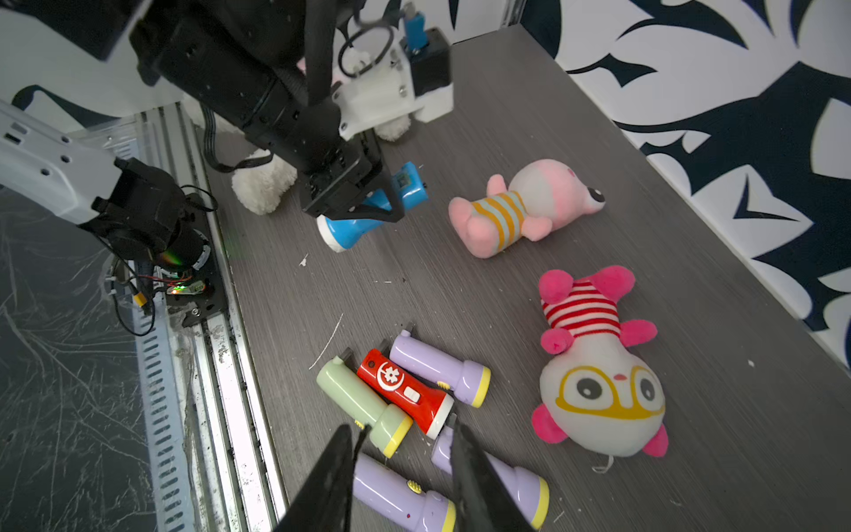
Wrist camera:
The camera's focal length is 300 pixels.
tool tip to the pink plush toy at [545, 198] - 36.7 centimetres
